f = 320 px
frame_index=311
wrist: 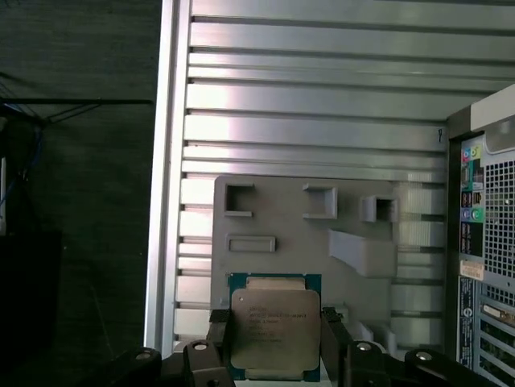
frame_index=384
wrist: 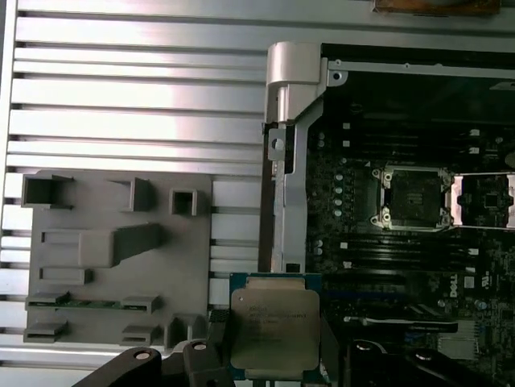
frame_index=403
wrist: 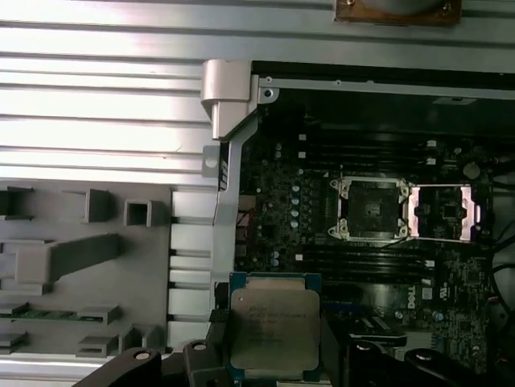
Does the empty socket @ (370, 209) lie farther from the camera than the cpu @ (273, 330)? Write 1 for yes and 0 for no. 1
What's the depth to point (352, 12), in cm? 39.6 centimetres.
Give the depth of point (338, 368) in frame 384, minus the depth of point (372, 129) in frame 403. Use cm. -25.3 centimetres.
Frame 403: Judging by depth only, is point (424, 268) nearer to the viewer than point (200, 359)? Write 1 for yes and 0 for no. 0
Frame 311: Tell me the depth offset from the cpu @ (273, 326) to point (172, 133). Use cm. 25.4 centimetres.
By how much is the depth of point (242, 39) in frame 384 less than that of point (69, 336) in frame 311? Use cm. 82.2 centimetres.
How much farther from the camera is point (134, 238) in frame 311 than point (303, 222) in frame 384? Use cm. 101.8 centimetres.
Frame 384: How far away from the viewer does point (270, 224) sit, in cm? 37.6 centimetres.
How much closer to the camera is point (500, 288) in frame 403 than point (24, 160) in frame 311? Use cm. 82.8 centimetres.
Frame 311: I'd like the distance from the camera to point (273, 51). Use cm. 40.6 centimetres.
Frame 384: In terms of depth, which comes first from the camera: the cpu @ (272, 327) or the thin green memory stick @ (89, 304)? The cpu.
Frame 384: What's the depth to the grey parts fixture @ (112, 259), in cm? 25.0 centimetres.
